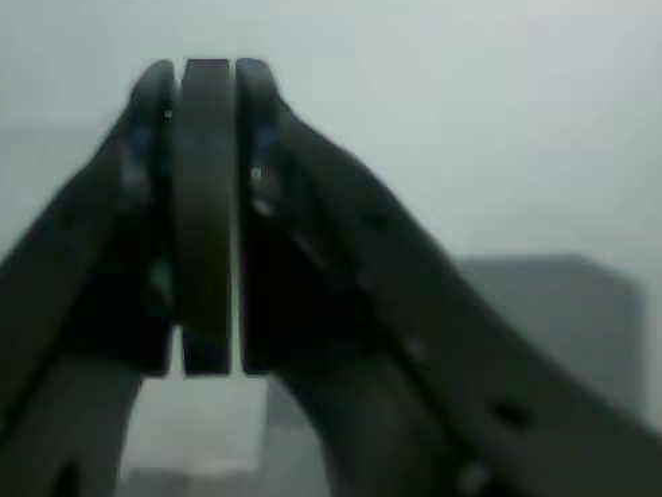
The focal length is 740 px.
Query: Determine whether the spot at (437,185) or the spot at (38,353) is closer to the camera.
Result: the spot at (38,353)
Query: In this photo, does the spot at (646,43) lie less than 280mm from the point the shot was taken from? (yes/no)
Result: yes
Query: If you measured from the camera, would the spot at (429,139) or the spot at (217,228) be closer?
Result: the spot at (217,228)
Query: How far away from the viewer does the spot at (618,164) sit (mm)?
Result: about 161mm
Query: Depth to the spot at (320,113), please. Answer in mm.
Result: about 178mm
